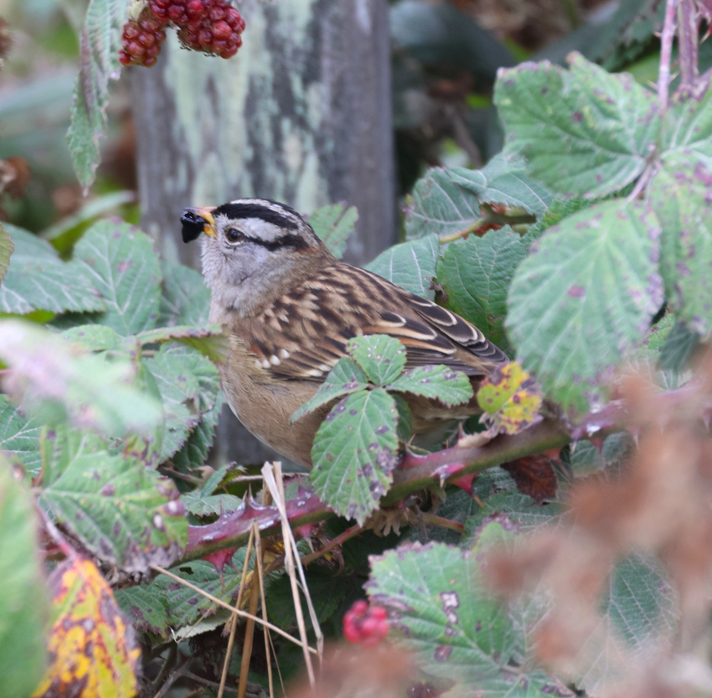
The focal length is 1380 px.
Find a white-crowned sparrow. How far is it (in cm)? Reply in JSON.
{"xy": [312, 321], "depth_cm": 48.0}
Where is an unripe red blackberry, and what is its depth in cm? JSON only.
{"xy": [142, 40], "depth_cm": 39.1}
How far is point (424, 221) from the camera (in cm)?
48.5
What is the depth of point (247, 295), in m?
0.522
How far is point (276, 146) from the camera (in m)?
0.593
